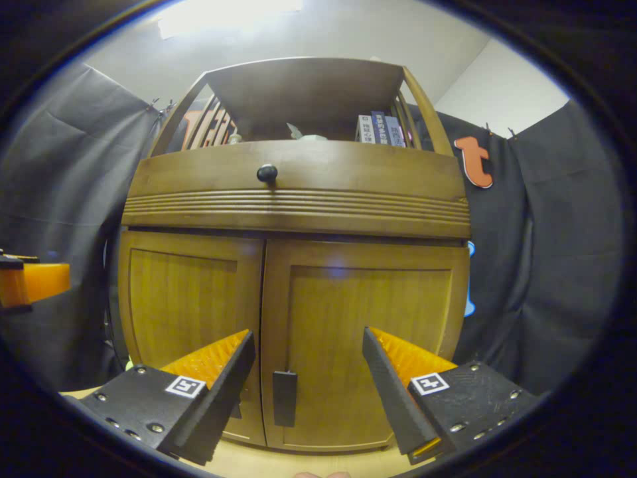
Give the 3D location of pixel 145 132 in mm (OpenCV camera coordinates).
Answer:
(-670, -488, 523)

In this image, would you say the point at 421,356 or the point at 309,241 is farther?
the point at 309,241

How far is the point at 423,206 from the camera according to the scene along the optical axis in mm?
228

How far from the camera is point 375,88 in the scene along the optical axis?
0.447m

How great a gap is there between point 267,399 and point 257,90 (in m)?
0.783

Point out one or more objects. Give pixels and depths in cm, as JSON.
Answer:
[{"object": "round dark knob", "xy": [267, 173], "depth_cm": 21.9}]

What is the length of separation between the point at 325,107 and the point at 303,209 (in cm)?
51.9

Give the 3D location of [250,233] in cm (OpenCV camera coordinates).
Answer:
(-8.0, -0.8, 24.2)

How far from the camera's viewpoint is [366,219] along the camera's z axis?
0.224 metres

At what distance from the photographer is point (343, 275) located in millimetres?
234

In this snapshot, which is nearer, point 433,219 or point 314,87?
point 433,219

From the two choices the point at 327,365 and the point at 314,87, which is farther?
the point at 314,87

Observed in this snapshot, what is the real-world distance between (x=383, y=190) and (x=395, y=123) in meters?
0.392

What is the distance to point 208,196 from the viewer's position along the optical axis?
0.771ft

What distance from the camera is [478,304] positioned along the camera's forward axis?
58.1 centimetres

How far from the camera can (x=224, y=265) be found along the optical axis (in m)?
0.238

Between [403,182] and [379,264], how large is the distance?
11.3 centimetres

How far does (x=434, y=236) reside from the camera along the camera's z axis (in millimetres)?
222
